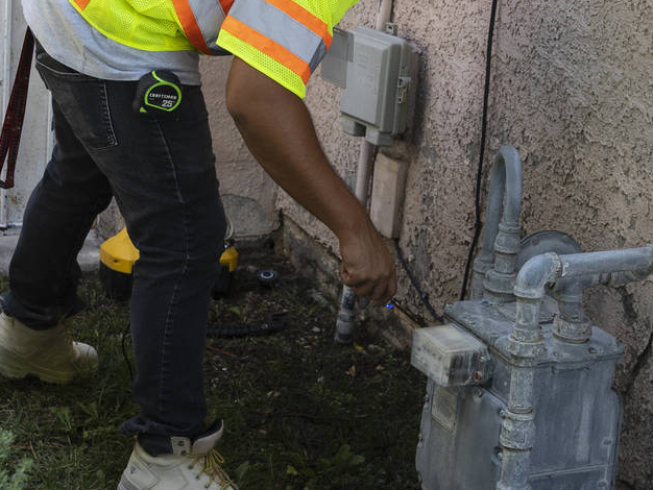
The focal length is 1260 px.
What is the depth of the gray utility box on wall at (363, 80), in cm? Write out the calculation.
Endpoints: (371, 28), (371, 144)
True size ~ 34.8 cm
Size in the image = 144 - 28 = 116 px
Depth = focal length * true size / size in the image = 1260 * 34.8 / 116 = 378.0 cm
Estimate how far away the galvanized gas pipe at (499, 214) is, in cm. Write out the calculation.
Endpoints: (516, 148), (490, 300)
True size ~ 33.5 cm
Size in the image = sqrt((516 - 490)**2 + (300 - 148)**2) = 154 px
Depth = focal length * true size / size in the image = 1260 * 33.5 / 154 = 274.1 cm
